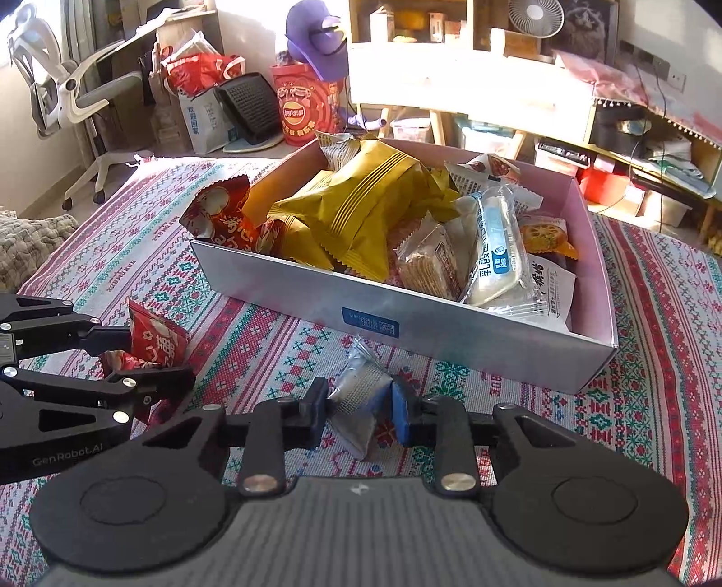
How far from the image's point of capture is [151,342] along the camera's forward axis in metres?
0.158

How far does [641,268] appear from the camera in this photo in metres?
0.222

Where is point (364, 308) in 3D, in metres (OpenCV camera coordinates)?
(0.003, 0.001, 0.169)

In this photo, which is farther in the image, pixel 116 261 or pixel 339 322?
pixel 116 261

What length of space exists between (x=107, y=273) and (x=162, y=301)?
0.092 metres

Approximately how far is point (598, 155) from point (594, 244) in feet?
3.167

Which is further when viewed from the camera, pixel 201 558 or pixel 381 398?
pixel 381 398

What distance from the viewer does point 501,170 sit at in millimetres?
229

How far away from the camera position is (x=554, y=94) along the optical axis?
702mm

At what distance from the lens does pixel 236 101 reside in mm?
1092

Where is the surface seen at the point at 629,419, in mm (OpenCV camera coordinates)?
(156, 64, 138)

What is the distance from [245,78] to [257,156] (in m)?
0.398

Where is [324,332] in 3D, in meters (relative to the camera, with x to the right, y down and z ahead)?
(-0.020, 0.015, 0.195)

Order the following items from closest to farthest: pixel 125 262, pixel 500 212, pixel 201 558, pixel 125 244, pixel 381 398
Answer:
pixel 201 558
pixel 381 398
pixel 500 212
pixel 125 262
pixel 125 244

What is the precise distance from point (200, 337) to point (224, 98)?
4.233 ft

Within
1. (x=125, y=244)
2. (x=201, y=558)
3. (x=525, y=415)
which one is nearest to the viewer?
(x=201, y=558)

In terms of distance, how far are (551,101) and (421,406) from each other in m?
1.041

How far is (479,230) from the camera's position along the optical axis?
0.608ft

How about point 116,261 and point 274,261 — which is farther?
point 116,261

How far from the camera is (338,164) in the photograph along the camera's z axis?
0.911ft

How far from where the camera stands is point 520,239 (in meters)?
0.166

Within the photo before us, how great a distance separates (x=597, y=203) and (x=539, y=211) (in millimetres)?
902

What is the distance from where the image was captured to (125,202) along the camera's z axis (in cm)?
35.1
